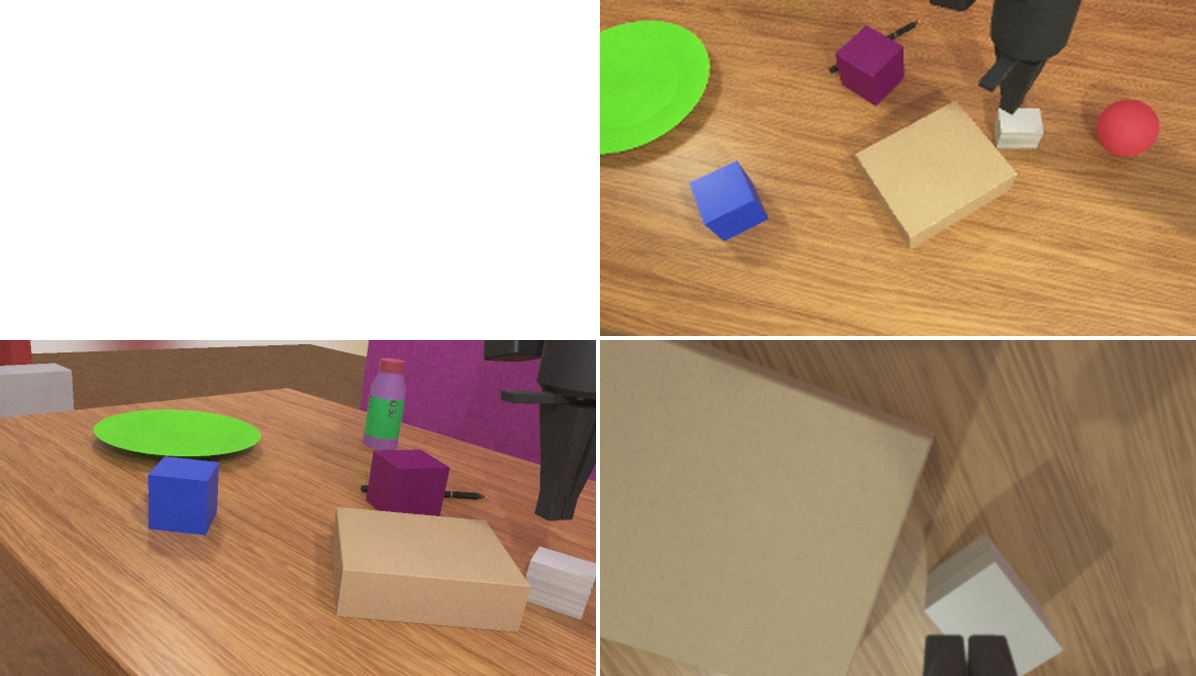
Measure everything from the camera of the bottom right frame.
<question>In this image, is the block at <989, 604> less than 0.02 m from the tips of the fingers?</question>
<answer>No.</answer>
